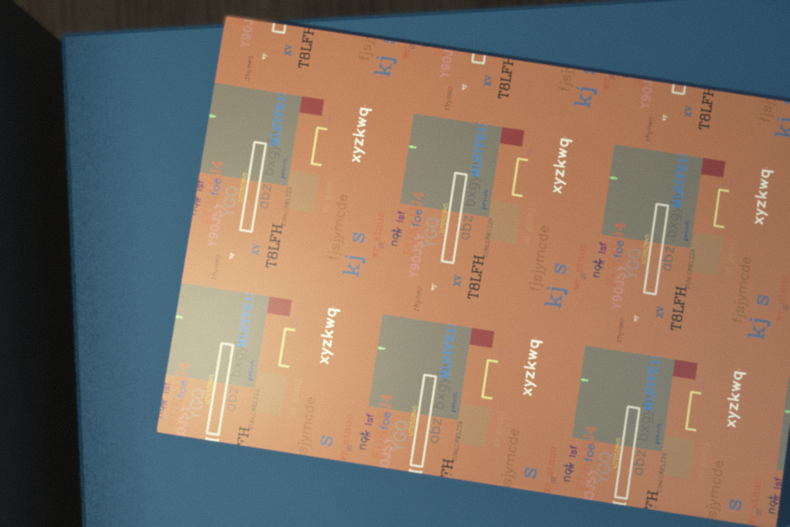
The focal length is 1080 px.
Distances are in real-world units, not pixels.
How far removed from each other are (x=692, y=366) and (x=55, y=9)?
0.952m

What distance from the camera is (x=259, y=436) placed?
0.376 m

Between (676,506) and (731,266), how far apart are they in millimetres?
86

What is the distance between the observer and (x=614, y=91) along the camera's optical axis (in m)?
0.383

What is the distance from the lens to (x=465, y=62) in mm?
383

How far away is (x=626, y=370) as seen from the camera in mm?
377

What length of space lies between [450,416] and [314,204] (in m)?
0.088

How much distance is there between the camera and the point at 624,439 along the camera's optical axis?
0.376 m

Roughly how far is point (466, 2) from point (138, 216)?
0.817m

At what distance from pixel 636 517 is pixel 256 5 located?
87.7cm

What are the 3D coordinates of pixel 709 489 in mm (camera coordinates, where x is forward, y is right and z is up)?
(375, 110, -79)

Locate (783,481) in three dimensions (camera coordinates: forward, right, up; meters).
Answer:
(0.388, 0.140, -0.078)

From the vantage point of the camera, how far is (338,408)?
1.235ft

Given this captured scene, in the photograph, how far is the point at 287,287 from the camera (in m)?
0.379

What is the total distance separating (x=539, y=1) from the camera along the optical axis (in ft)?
3.769

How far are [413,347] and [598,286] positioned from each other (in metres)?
0.069

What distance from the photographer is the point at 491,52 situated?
0.397m

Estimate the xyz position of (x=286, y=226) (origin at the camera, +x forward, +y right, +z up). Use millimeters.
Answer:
(380, -38, 13)
